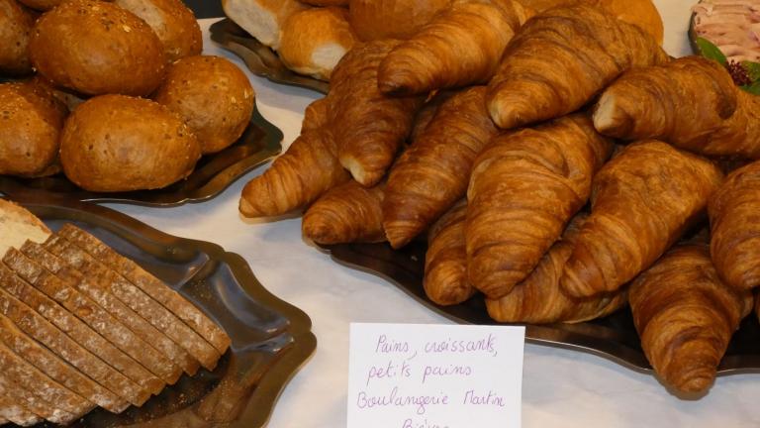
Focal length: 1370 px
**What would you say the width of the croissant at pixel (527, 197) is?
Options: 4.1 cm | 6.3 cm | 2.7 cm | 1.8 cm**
6.3 cm

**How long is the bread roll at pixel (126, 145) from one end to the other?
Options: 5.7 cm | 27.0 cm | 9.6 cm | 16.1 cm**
9.6 cm

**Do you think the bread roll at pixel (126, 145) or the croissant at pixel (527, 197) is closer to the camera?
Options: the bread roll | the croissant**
the croissant

